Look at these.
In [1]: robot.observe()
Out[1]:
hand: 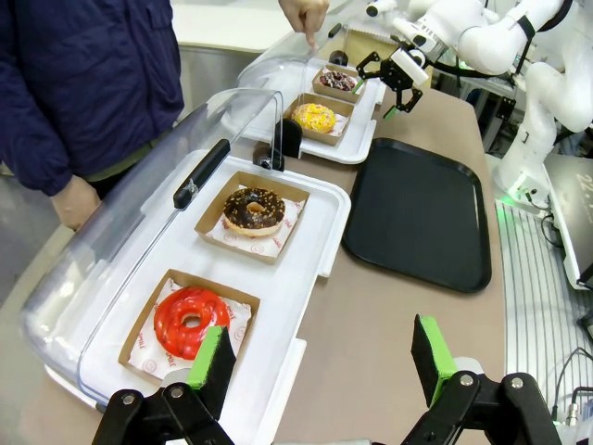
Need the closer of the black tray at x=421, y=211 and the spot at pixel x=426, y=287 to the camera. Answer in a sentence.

Between the spot at pixel x=426, y=287 and the black tray at x=421, y=211, the nearer to the camera turns out to be the spot at pixel x=426, y=287.

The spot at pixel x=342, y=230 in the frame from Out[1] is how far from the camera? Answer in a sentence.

Measured from the camera, the spot at pixel x=342, y=230 in the frame from Out[1] is 50.3 centimetres away.

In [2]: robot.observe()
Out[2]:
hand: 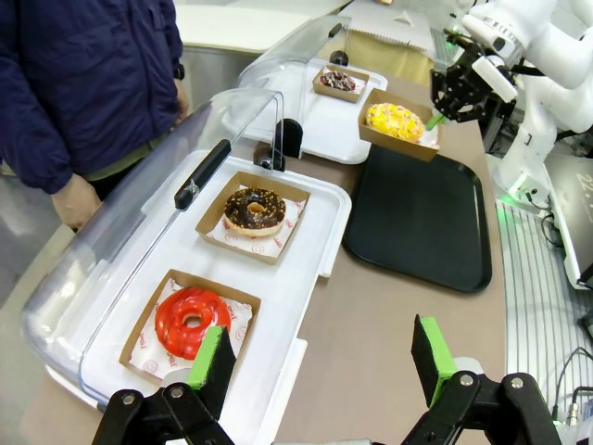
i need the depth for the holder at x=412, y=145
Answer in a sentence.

The distance between the lens and the holder at x=412, y=145 is 47.8 centimetres.

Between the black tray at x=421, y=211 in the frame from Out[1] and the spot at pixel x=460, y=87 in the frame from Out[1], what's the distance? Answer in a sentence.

Between the black tray at x=421, y=211 in the frame from Out[1] and the spot at pixel x=460, y=87 in the frame from Out[1], the distance is 132.3 centimetres.

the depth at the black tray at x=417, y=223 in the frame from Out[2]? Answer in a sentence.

In camera coordinates, the black tray at x=417, y=223 in the frame from Out[2] has a depth of 56.1 centimetres.

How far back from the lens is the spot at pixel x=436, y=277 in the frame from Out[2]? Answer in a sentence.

The spot at pixel x=436, y=277 in the frame from Out[2] lies at roughly 49.1 centimetres from the camera.

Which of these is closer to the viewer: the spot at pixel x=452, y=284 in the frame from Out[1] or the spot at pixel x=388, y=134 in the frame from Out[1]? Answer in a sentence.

The nearer to the camera, of the spot at pixel x=452, y=284 in the frame from Out[1] and the spot at pixel x=388, y=134 in the frame from Out[1], is the spot at pixel x=452, y=284 in the frame from Out[1].

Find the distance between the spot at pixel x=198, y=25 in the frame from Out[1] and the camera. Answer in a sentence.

The picture puts the spot at pixel x=198, y=25 in the frame from Out[1] at a depth of 118.8 centimetres.

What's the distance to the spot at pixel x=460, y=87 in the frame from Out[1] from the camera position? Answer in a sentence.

The camera sees the spot at pixel x=460, y=87 in the frame from Out[1] at a depth of 150.9 centimetres.

